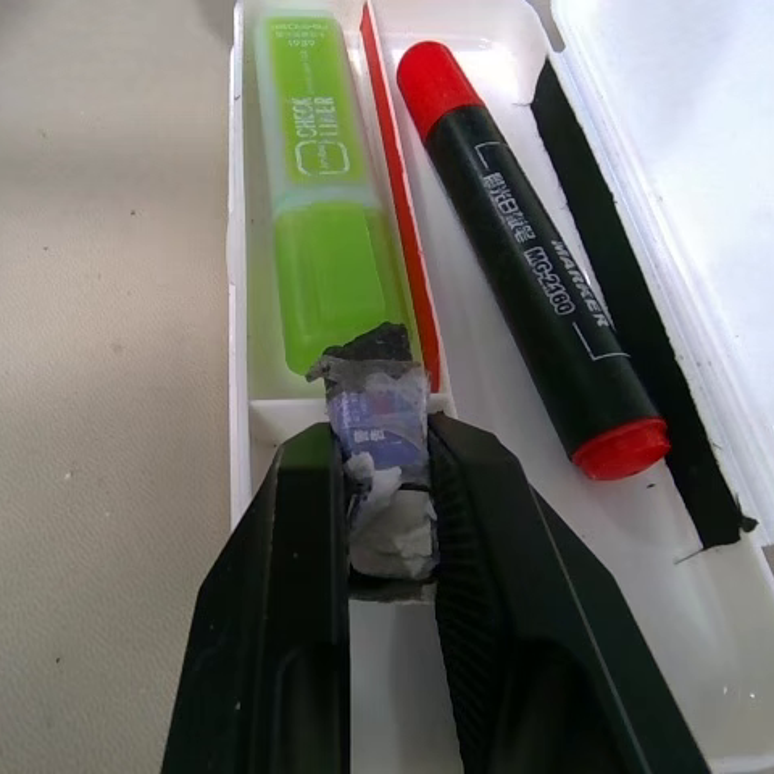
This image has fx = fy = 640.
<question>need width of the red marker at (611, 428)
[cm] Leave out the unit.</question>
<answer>1.7</answer>
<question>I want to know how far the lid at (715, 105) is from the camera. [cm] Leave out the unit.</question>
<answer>13.1</answer>
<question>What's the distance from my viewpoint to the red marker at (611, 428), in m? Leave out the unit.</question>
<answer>0.114</answer>
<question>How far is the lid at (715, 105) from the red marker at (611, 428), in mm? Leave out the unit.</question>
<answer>74</answer>
